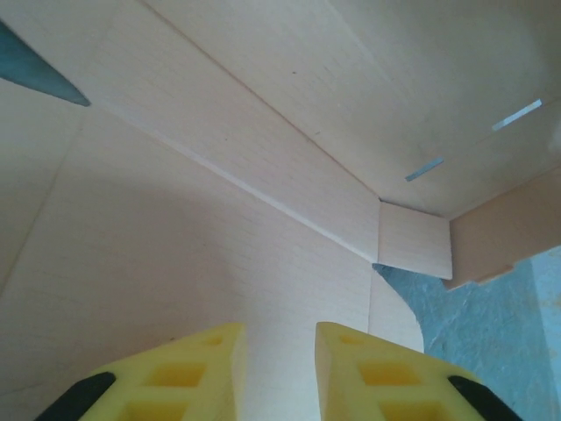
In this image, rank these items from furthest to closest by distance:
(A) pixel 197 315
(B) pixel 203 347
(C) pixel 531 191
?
1. (C) pixel 531 191
2. (A) pixel 197 315
3. (B) pixel 203 347

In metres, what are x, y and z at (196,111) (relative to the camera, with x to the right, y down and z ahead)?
(-0.026, -0.033, 0.114)

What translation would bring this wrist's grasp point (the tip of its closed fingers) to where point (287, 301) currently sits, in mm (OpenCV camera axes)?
(3, -1, 34)

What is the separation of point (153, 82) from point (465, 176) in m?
0.150

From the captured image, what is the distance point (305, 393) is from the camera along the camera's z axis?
0.126 m

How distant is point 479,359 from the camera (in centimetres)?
26.1

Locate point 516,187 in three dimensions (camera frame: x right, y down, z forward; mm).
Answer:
(123, -12, 175)

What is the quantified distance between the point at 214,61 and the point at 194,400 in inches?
4.26

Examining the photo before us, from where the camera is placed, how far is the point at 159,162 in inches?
3.99

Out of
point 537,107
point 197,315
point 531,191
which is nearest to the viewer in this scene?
point 197,315

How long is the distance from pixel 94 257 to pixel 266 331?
61 mm

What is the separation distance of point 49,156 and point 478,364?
0.299 meters

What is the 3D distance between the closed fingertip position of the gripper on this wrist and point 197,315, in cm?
2.6

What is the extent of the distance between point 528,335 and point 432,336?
26.1 centimetres

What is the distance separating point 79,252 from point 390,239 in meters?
0.150

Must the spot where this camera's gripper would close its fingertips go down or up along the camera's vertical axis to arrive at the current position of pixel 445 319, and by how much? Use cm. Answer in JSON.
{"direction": "down", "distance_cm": 3.8}

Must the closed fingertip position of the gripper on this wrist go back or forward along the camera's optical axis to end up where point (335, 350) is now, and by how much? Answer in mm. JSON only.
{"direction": "back", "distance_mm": 20}

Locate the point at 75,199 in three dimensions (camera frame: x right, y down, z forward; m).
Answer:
(-0.049, -0.003, 0.084)

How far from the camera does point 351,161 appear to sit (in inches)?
6.58

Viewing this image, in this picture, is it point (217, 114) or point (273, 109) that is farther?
point (273, 109)

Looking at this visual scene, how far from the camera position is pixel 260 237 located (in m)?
0.124

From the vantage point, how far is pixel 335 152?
0.162 meters

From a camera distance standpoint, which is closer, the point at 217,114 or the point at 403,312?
the point at 217,114

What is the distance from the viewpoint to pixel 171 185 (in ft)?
0.337

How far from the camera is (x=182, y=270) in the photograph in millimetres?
100

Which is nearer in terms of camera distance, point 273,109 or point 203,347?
point 203,347

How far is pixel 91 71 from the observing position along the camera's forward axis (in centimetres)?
9.2
